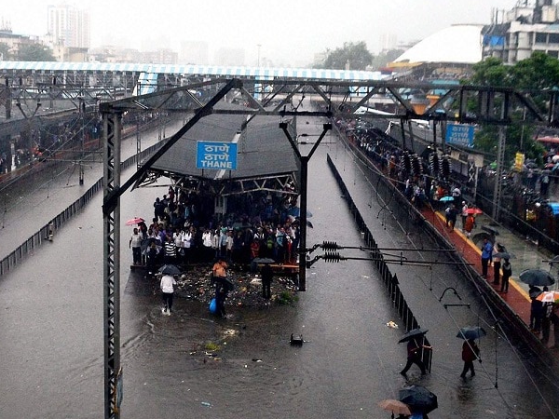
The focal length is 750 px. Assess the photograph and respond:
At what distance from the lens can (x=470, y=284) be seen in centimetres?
2069

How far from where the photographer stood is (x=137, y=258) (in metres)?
20.6

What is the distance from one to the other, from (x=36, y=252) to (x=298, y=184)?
832cm

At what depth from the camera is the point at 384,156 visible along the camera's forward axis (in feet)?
136

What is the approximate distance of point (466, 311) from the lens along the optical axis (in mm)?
18767

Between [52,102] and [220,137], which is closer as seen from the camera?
[220,137]

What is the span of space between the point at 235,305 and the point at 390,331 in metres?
3.68

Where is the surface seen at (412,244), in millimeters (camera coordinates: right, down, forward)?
(4436, 1177, 25764)

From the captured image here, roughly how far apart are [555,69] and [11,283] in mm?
25244

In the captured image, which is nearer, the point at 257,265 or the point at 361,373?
the point at 361,373

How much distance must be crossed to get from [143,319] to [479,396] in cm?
725

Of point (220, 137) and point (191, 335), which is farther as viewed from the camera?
point (220, 137)

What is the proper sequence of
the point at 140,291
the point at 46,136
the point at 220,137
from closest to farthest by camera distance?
the point at 140,291, the point at 220,137, the point at 46,136

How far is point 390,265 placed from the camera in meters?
22.7

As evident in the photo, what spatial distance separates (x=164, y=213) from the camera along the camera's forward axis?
78.5 feet

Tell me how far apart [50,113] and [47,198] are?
1586 cm

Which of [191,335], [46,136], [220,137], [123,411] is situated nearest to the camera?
[123,411]

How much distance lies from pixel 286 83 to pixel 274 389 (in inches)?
214

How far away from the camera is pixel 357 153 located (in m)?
48.9

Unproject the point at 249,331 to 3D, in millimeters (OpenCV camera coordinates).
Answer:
(-662, 2621, 16235)

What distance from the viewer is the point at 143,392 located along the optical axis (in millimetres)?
12829

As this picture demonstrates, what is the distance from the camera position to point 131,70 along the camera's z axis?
5787 centimetres

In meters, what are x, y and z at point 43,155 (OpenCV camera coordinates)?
(-12.88, -2.97, 40.25)
